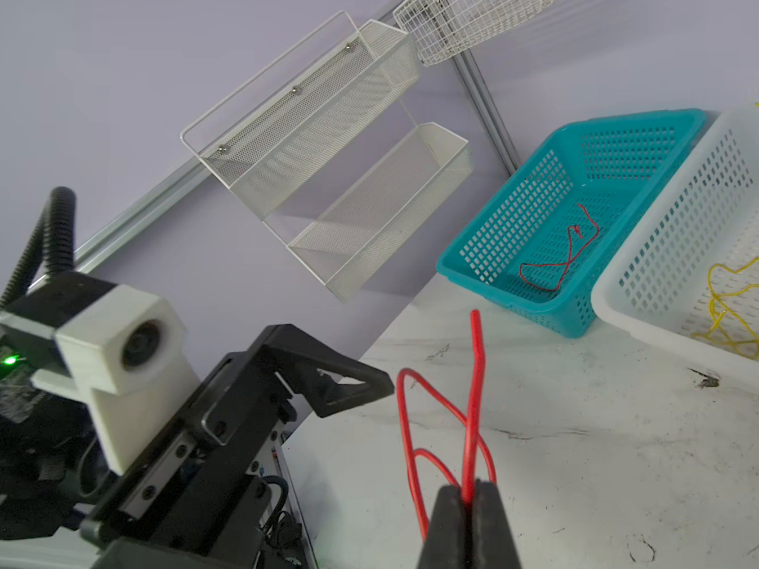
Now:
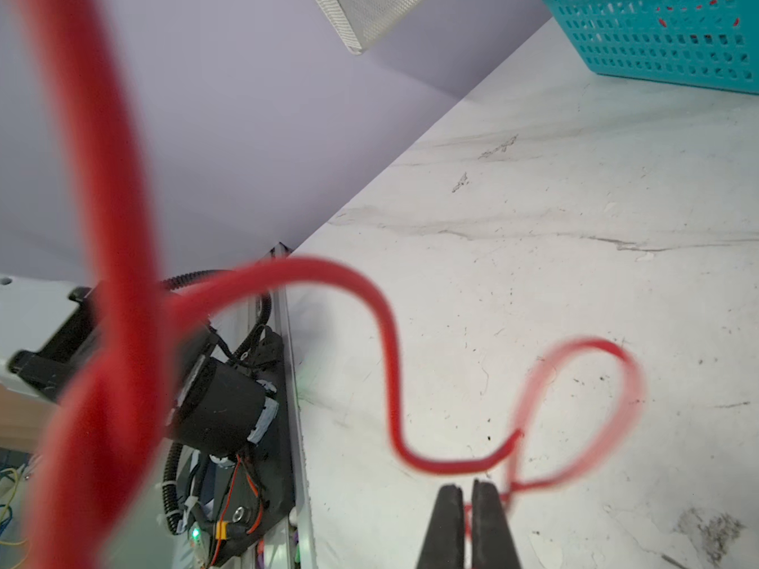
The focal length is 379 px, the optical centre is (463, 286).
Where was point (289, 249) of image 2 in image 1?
[286, 434]
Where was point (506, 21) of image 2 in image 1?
[434, 244]
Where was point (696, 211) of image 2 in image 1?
[543, 413]
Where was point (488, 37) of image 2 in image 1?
[423, 256]
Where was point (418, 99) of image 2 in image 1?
[377, 303]
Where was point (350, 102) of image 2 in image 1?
[329, 318]
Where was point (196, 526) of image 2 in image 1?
out of view
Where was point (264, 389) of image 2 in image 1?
[292, 564]
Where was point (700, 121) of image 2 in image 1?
[544, 349]
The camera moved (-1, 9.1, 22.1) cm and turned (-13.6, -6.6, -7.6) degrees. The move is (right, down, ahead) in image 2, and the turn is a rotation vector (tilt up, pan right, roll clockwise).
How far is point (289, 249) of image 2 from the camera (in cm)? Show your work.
Match in image 1: (286, 434)
Lens distortion: small, but non-square pixels can throw off triangulation
Estimated depth ≈ 58.5 cm
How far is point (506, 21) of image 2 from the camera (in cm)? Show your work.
Match in image 1: (434, 244)
Lens distortion: small, but non-square pixels can throw off triangulation
Estimated depth ≈ 56.5 cm
